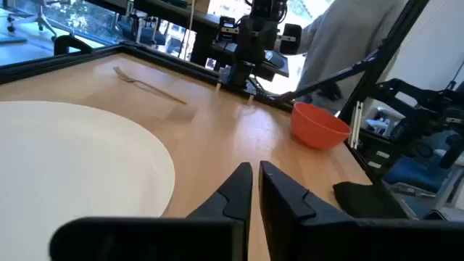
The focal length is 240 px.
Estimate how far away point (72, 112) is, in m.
0.336
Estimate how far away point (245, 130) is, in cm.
53.0
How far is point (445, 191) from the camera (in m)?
1.405
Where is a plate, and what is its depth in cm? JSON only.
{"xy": [88, 166], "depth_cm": 28.5}
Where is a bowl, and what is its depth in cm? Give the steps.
Position in the image: (321, 130)
Edges: (292, 115), (342, 141)
Apparent span = sqrt((342 - 292)^2 + (141 - 115)^2) = 56 px
True span: about 12.7 cm
Distance from the camera = focal length * true span / apparent span = 240 * 12.7 / 56 = 54.4 cm
